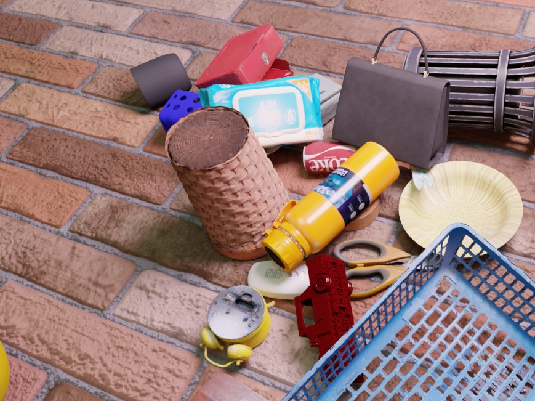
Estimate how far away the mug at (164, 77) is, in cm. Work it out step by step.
Edges: (140, 90), (184, 67)
Physical size across the view ~ 10.0 cm
Size in the image = sqrt((184 - 140)**2 + (90 - 67)**2) = 50 px
Focal length ~ 560 px
Distance from the camera = focal length * physical size / size in the image = 560 * 10.0 / 50 = 112.0 cm
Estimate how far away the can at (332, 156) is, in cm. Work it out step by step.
Edges: (302, 150), (355, 150)
Physical size across the view ~ 9.1 cm
Size in the image = 355 - 302 = 53 px
Distance from the camera = focal length * physical size / size in the image = 560 * 9.1 / 53 = 96.2 cm
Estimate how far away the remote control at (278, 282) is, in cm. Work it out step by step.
Edges: (247, 278), (309, 283)
Physical size across the view ~ 9.4 cm
Size in the image = sqrt((309 - 247)**2 + (283 - 278)**2) = 62 px
Distance from the camera = focal length * physical size / size in the image = 560 * 9.4 / 62 = 84.9 cm
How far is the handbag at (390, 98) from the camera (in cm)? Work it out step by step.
Edges: (406, 27), (407, 163)
Physical size across the view ~ 21.4 cm
Size in the image = sqrt((407 - 406)**2 + (163 - 27)**2) = 136 px
Distance from the camera = focal length * physical size / size in the image = 560 * 21.4 / 136 = 88.1 cm
